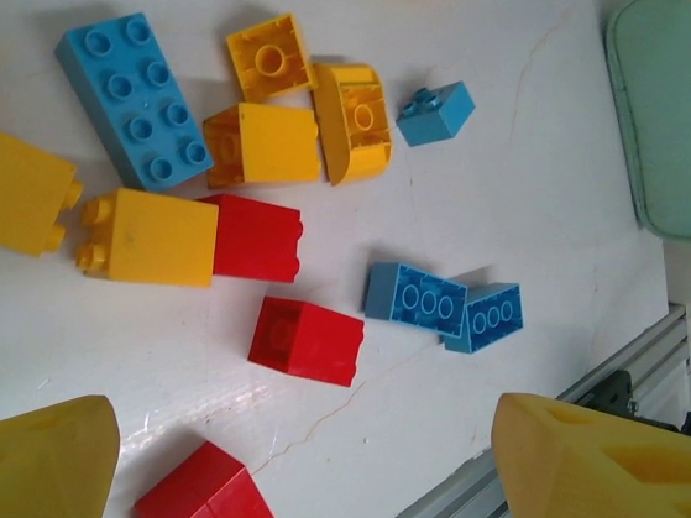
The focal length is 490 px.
- Let me know the length of the big red block at (304, 339). Report lengths in mm. Answer in JSON.
- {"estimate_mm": 48}
- I'm about to grab the blue brick at (113, 61). How wide is it? Report lengths in mm. Answer in JSON.
- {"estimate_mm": 35}
- What's the real length of the blue brick at (113, 61), longest dimension? Report lengths in mm. Answer in JSON.
- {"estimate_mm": 62}
- Tell me which of the big red block at (304, 339) and the blue brick at (113, 61) sits nearer to the lens. Answer in JSON.
- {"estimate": "blue brick"}
